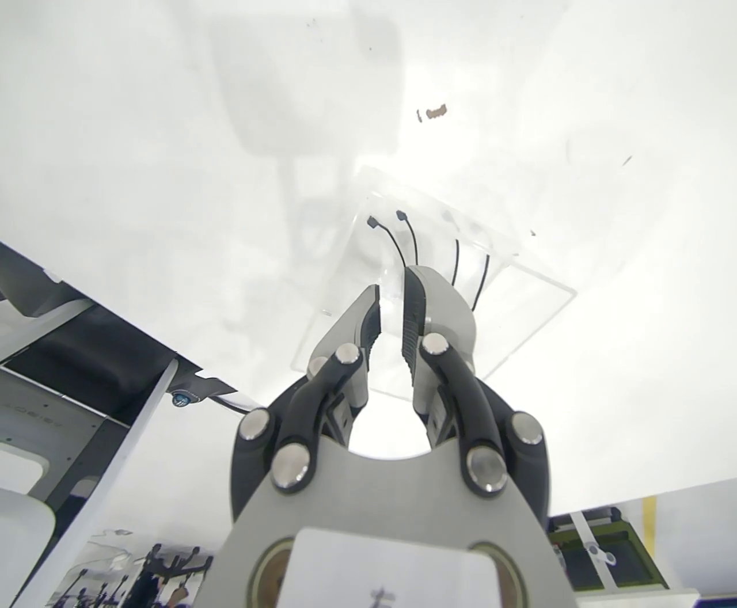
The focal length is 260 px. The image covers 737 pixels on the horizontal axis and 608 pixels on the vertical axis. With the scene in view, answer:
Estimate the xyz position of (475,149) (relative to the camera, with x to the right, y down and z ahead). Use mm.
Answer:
(37, -59, 112)

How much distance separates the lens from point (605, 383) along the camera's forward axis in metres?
0.203

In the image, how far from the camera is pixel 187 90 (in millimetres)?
98

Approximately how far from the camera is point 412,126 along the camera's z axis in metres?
0.106

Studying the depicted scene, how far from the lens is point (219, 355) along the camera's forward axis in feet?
0.577

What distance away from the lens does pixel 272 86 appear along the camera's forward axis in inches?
3.87

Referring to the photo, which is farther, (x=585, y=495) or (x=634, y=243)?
(x=585, y=495)

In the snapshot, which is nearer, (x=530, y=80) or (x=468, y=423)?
(x=468, y=423)

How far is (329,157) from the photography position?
0.367 feet

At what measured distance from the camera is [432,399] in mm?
82

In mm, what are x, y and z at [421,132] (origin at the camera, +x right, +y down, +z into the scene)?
(13, -64, 108)

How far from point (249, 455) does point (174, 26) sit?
14.0cm

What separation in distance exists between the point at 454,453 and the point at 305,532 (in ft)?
0.112

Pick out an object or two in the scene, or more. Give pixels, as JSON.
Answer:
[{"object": "clear shallow tray", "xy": [519, 300]}]

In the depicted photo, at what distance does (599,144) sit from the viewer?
0.111 metres

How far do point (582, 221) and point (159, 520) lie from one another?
3544mm

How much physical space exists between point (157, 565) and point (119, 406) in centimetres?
380.7

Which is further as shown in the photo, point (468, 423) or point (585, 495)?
point (585, 495)
